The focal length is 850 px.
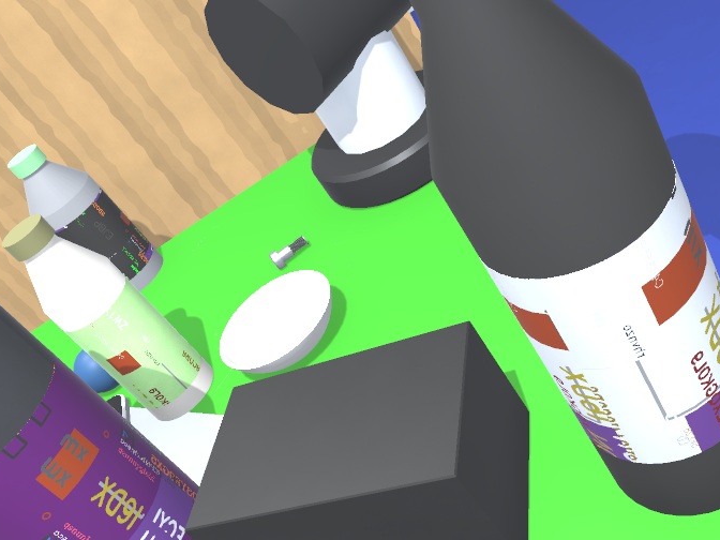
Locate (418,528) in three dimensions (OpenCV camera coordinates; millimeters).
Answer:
(26, 113, 373)

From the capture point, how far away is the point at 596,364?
0.307 metres

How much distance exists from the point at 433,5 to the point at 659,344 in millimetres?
143

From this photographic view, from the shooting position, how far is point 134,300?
1.893 ft

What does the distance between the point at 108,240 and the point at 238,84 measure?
22.4cm

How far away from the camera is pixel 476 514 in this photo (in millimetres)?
359

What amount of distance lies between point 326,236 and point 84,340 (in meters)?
0.210

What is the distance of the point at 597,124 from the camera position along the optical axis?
0.254 meters

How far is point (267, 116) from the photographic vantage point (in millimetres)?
904

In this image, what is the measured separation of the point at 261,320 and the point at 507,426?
0.860 feet

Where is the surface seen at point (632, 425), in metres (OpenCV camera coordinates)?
(0.106, 0.060, 0.327)

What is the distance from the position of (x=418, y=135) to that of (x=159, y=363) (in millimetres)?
256

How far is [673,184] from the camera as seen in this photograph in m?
0.282

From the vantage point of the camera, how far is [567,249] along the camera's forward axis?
10.72 inches

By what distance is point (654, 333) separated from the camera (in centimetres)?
29.5

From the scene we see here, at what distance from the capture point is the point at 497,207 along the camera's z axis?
10.54 inches

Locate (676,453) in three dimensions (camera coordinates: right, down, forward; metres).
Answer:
(0.125, 0.073, 0.333)

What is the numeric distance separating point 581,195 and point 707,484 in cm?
15.8
